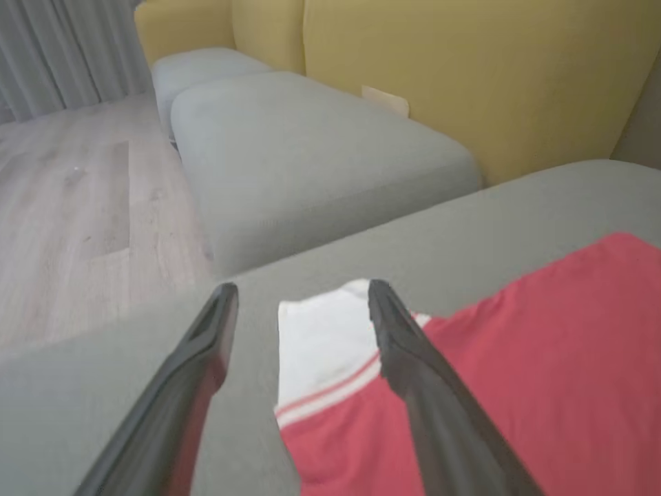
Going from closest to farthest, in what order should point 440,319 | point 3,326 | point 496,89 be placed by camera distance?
point 440,319 < point 496,89 < point 3,326

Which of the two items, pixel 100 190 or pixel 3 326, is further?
pixel 100 190

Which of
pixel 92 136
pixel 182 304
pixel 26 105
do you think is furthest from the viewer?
pixel 26 105

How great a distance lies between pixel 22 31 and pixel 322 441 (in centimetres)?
374.5

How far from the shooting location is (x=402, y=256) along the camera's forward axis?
1.327 ft

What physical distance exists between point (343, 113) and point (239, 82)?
0.59 meters

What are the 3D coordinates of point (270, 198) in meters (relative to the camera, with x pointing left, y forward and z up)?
(0.107, 0.595, 0.088)

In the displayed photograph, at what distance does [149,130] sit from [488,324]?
238.6 cm

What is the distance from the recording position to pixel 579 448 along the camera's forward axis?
0.23 metres

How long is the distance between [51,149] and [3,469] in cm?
241.7

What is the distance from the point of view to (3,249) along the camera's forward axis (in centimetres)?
111.3

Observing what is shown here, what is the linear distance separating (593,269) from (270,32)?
179.5cm

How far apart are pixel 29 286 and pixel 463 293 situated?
1.23m

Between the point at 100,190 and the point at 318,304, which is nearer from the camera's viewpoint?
the point at 318,304

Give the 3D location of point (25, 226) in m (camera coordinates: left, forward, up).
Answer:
(1.231, 1.229, 0.089)

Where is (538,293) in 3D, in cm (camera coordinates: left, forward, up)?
(-19.9, 33.5, -4.4)

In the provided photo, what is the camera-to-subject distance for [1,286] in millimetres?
949

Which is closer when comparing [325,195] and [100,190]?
[325,195]

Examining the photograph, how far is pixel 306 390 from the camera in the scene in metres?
0.27

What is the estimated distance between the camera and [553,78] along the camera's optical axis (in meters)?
0.62

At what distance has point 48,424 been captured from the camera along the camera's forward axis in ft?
0.82

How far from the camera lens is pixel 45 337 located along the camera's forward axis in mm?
782

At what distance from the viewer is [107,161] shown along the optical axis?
5.648ft
